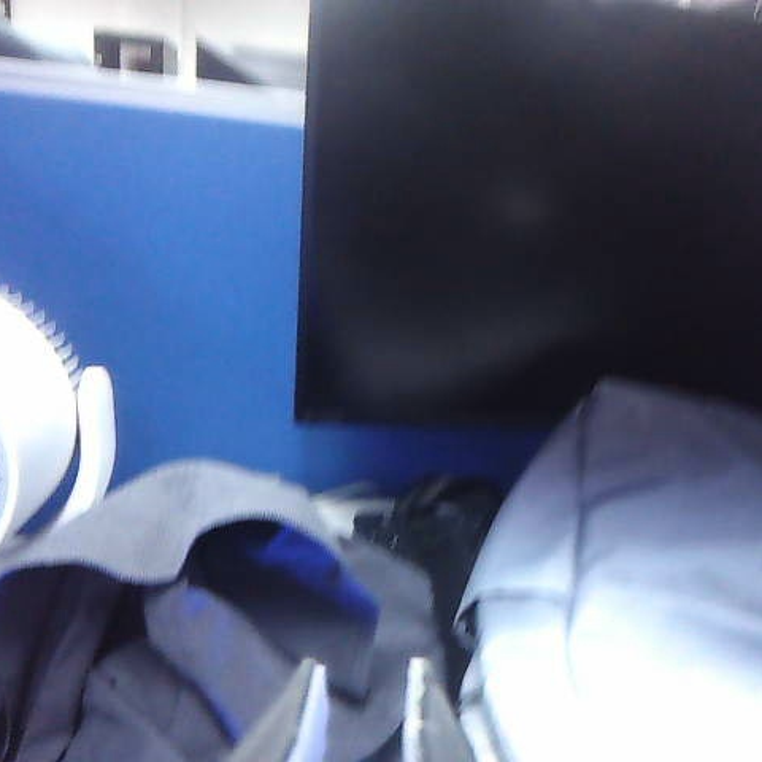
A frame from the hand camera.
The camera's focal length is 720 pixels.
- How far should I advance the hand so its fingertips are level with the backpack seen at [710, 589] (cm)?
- approximately 21.4 cm
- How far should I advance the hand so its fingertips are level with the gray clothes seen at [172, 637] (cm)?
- approximately 18.1 cm
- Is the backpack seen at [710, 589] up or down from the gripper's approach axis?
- down
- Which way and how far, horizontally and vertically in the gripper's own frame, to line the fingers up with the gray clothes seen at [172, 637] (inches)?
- left 4.8 in, then down 7.8 in
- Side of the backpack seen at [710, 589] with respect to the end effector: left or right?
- right
